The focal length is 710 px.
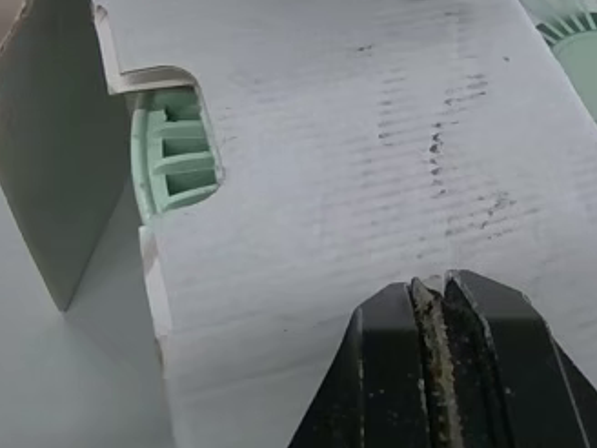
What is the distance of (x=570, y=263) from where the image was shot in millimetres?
106

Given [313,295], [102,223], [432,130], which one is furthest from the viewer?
[102,223]

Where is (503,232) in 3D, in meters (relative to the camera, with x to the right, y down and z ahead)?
(0.032, 0.001, 0.110)

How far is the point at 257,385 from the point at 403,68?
0.07 m

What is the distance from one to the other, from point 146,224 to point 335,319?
32 millimetres

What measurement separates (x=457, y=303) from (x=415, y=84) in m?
0.05

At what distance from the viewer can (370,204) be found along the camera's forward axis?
0.11m

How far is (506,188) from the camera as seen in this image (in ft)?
0.38

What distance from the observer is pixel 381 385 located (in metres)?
0.07

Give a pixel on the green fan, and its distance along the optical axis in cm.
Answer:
(175,148), 12.4 cm

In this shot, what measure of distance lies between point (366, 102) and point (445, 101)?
0.01 meters

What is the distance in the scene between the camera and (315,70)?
130mm

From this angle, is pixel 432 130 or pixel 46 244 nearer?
pixel 432 130

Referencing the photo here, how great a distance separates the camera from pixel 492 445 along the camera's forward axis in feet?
0.21

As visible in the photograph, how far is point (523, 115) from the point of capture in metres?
0.12

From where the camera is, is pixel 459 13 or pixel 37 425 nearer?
pixel 459 13

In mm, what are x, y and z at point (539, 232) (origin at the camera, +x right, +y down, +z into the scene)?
(38, 1, 110)

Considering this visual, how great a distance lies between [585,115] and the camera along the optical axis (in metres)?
0.13
